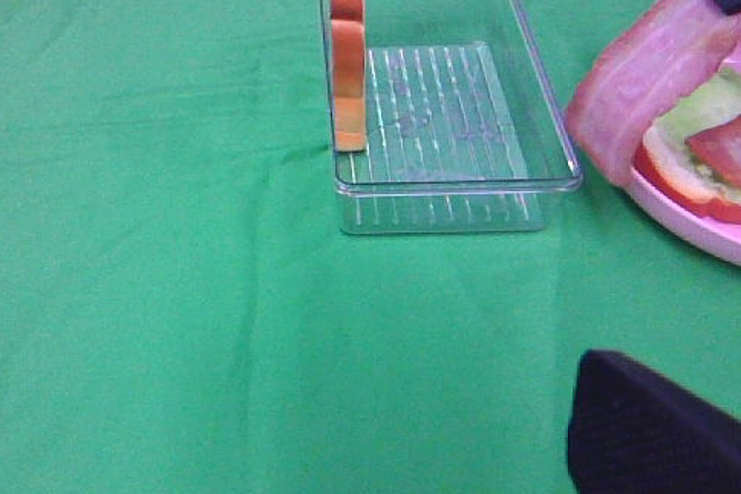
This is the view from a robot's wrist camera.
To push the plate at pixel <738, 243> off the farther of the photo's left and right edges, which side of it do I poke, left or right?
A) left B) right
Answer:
B
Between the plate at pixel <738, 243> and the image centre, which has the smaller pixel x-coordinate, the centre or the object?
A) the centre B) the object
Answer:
A
